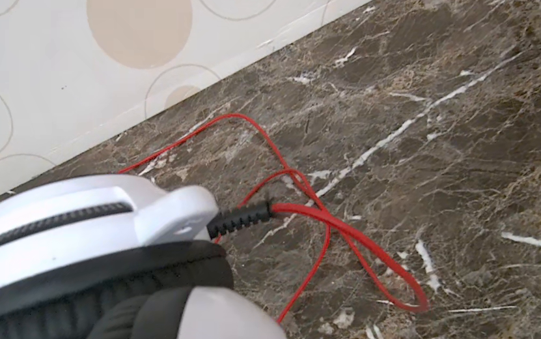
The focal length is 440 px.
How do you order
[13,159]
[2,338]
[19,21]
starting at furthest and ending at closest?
[13,159] → [19,21] → [2,338]

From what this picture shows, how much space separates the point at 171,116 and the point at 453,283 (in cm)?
34.1

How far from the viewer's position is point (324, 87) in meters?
0.466

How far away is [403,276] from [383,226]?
45 mm

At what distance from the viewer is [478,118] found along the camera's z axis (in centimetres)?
38.8

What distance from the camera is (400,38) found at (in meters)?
0.475

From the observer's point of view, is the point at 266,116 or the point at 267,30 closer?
the point at 266,116

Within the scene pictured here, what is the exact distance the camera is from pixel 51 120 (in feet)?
1.637

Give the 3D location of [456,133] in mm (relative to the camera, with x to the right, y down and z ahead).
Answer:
(152, -24, 386)

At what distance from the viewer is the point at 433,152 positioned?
1.246 feet

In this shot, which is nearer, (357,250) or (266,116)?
(357,250)

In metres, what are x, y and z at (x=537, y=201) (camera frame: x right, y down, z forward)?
(0.189, 0.024, 0.329)

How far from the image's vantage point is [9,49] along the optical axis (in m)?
0.442

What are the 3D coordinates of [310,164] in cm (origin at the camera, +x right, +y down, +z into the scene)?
(3.5, -0.1, 40.9)

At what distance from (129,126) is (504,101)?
38.6cm

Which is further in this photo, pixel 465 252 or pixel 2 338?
pixel 465 252

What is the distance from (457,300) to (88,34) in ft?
1.340

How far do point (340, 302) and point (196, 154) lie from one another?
0.219 m

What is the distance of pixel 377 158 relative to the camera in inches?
15.44

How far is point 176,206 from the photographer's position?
5.11 inches

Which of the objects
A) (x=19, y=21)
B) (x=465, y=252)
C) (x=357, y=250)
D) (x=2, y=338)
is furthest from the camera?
(x=19, y=21)

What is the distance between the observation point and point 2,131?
0.487 metres

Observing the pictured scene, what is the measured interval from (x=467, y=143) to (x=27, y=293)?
1.151 ft
